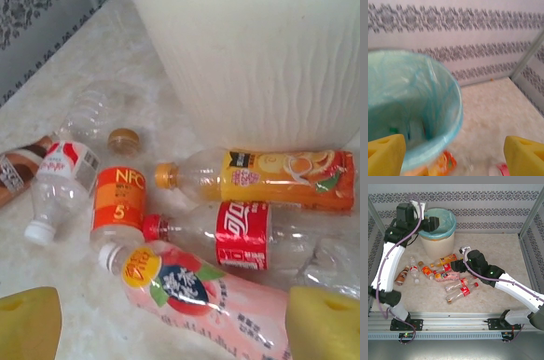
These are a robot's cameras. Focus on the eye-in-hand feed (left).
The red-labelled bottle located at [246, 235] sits 9.6 inches from the gripper's fingertips.
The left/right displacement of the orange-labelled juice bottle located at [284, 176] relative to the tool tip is 4.2 inches right.
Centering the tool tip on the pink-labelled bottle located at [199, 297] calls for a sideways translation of 0.9 inches right.
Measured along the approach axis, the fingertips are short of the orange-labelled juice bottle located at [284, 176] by 9.5 inches.
